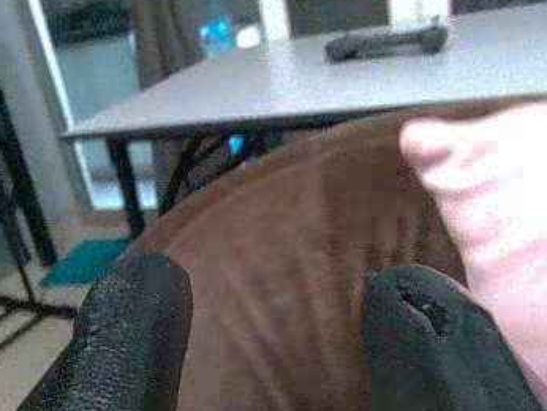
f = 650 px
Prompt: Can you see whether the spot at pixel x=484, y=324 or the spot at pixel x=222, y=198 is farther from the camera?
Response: The spot at pixel x=222, y=198 is the farther one.

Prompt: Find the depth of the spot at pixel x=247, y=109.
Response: The spot at pixel x=247, y=109 sits about 95.4 cm away.

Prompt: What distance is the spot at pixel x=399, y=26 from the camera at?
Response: It's about 135.6 cm away.

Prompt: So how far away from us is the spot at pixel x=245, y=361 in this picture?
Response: 72.1 cm, roughly.

